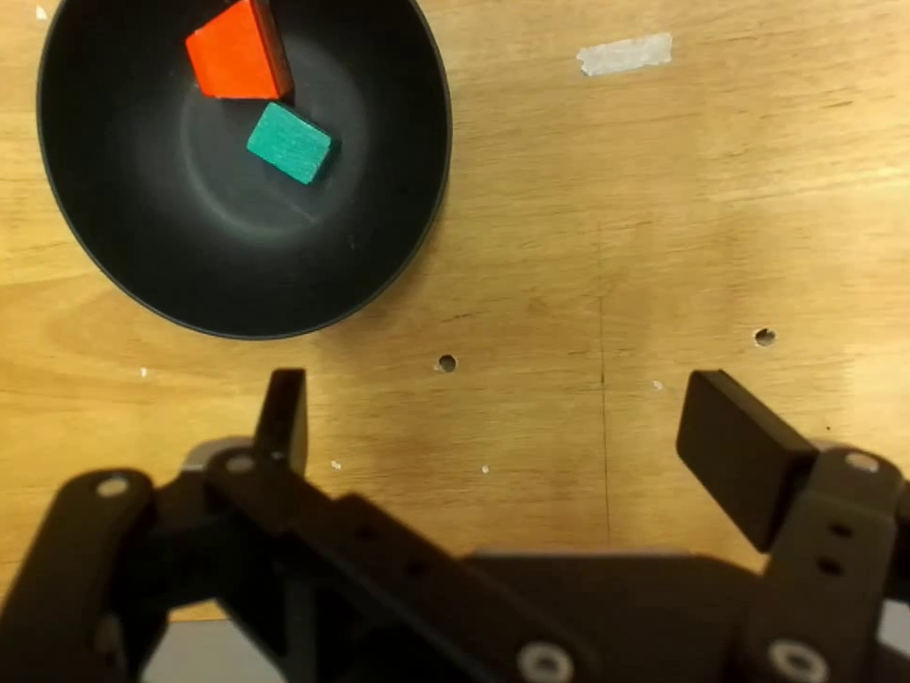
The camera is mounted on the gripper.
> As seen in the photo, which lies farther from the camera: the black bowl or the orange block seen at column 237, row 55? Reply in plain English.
Probably the black bowl.
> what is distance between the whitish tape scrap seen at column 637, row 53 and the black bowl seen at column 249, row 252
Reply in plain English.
My estimate is 8.0 inches.
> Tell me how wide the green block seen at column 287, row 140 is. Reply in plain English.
It's about 1.3 inches across.
